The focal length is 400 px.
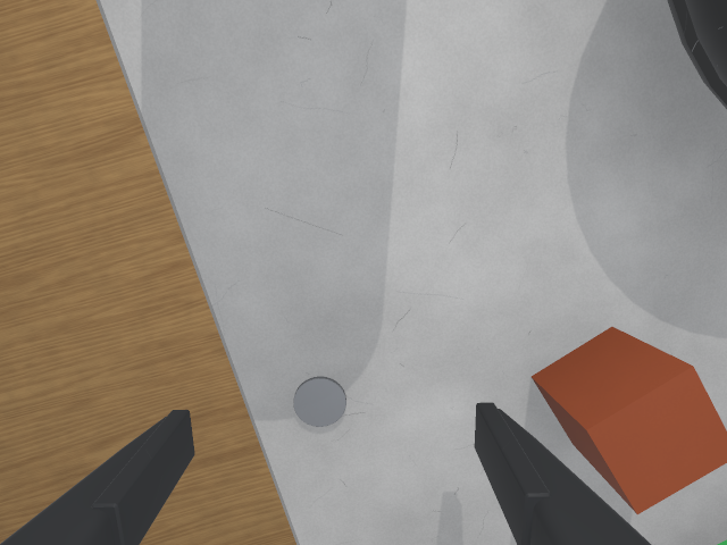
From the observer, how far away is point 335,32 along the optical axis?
12.7 centimetres

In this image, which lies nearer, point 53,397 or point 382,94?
point 382,94

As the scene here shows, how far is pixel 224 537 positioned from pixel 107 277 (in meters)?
0.749

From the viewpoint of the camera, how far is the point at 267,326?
14.4cm

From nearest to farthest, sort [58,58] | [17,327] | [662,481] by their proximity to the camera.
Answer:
[662,481] → [58,58] → [17,327]

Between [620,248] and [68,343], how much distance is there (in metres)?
1.144

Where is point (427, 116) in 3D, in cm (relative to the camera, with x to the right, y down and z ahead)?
(2.1, -5.2, 13.3)

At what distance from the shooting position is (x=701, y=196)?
143mm

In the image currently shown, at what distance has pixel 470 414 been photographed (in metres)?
0.155

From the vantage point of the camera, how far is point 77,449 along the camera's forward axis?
3.284 ft

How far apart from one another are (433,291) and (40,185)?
105.8 cm

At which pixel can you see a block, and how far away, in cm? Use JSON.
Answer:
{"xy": [635, 416], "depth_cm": 11.8}

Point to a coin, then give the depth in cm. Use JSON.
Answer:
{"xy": [319, 401], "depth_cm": 14.9}

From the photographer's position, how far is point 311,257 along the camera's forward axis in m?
0.140

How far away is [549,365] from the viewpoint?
0.502 feet

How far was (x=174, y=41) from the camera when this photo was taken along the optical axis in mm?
125

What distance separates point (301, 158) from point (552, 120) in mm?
86

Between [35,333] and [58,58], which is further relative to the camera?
[35,333]

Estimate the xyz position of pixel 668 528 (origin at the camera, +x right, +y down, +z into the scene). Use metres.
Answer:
(0.130, 0.109, 0.170)
